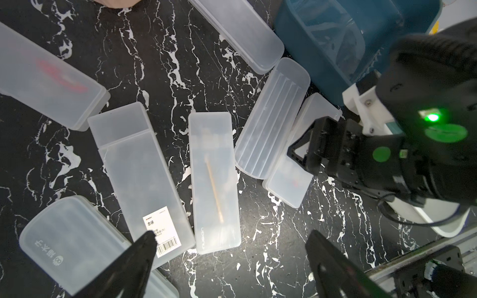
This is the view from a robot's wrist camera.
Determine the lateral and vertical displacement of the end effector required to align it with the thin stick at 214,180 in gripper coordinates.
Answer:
2.8 cm left and 7.3 cm down
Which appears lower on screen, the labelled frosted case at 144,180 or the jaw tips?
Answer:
the jaw tips
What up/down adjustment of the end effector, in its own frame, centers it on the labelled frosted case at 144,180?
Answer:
5.6 cm down
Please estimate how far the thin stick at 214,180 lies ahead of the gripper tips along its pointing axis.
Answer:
around 14.3 cm
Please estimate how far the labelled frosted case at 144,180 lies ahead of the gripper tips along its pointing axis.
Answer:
around 12.2 cm
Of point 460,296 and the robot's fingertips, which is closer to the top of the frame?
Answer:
the robot's fingertips
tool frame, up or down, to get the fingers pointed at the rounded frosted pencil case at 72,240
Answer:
down
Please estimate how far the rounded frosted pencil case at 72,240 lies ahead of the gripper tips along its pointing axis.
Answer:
around 7.5 cm
